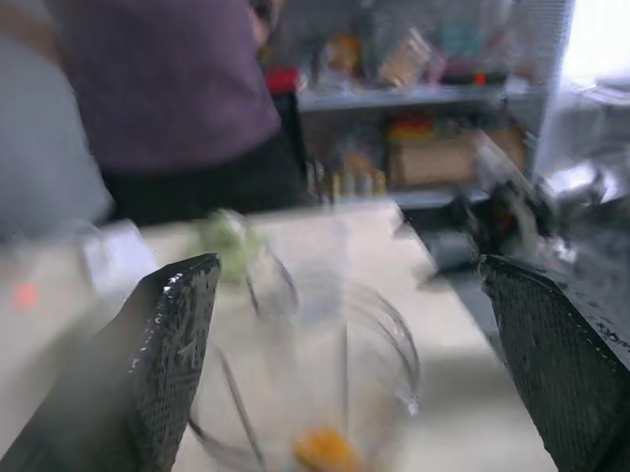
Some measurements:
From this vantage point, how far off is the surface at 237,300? It's about 52.0cm away.
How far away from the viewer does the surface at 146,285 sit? Estimated at 7.2cm.
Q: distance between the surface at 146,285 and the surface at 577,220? Roughly 37.4cm in a straight line.
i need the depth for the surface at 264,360 Somewhere near 42.6cm.
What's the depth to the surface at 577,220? 33.9cm or so.
